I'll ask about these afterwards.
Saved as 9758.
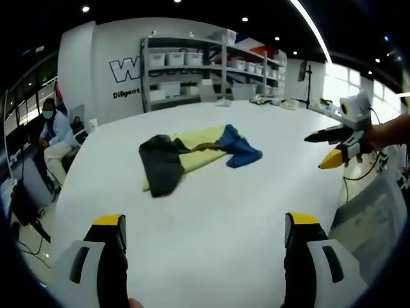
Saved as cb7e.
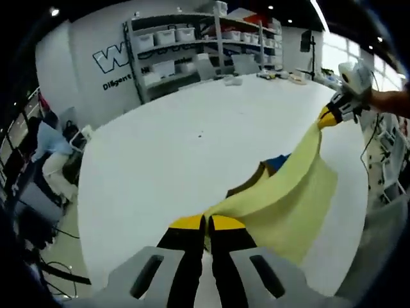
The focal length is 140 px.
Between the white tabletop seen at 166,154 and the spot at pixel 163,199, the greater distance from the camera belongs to the white tabletop seen at 166,154.
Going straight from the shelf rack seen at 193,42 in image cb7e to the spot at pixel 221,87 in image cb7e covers 149.9cm.
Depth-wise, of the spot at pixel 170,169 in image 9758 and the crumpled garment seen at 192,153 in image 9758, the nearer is the spot at pixel 170,169 in image 9758.
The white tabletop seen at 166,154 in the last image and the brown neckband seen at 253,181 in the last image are 25.4cm apart.
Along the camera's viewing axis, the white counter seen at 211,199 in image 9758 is 25.8cm out.
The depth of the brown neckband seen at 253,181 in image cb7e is 29.0cm.
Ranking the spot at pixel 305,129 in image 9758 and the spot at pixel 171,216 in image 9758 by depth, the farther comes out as the spot at pixel 305,129 in image 9758.
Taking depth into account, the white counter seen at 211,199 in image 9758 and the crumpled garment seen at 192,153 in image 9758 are 18.2cm apart.
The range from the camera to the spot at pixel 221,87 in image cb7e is 86.9cm.
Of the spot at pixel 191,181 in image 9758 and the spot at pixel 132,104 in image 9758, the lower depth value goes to the spot at pixel 191,181 in image 9758.
